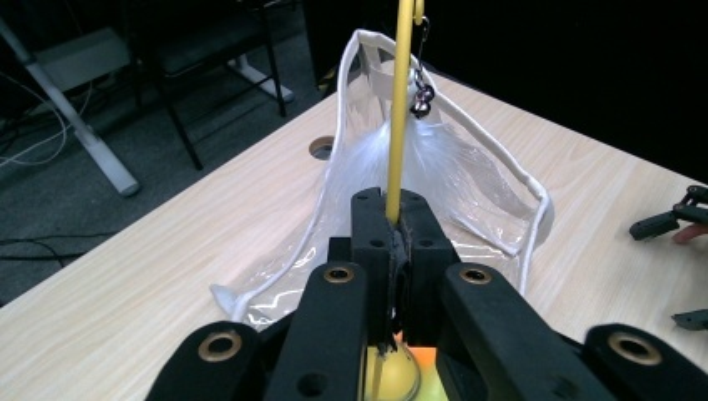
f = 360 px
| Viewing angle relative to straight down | 40° |
